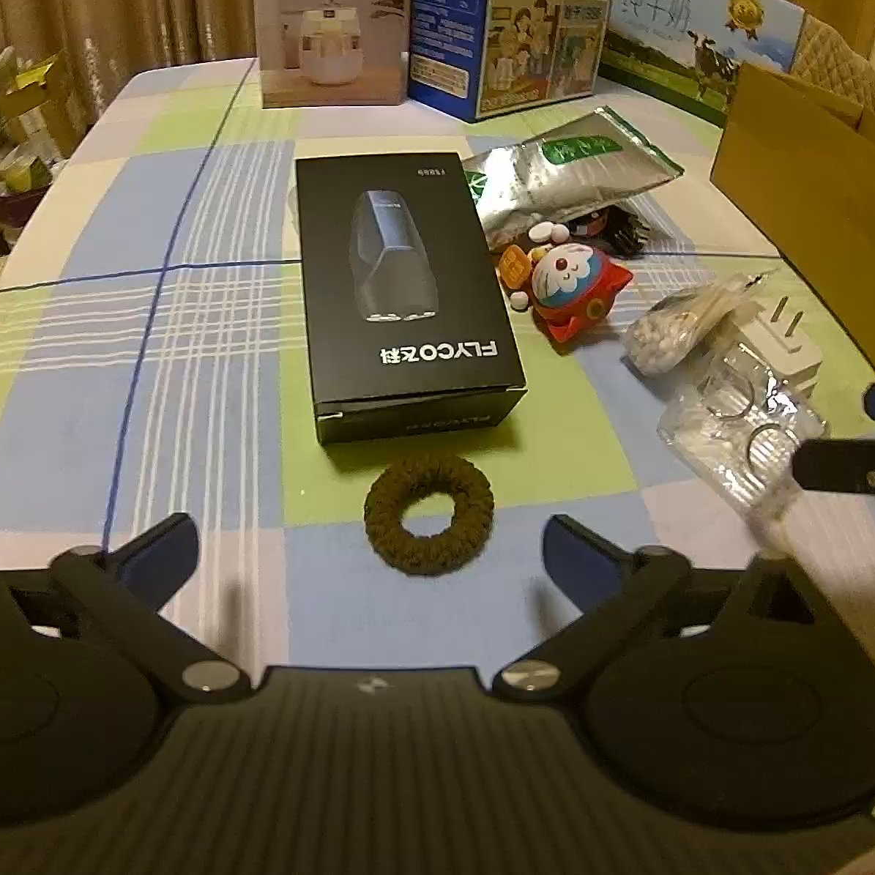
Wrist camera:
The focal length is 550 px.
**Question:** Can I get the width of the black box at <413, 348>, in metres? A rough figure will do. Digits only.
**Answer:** 0.08

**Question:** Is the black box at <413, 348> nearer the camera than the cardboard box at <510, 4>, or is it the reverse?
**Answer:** black box

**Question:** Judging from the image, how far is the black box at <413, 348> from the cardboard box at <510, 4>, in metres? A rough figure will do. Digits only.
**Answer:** 0.38

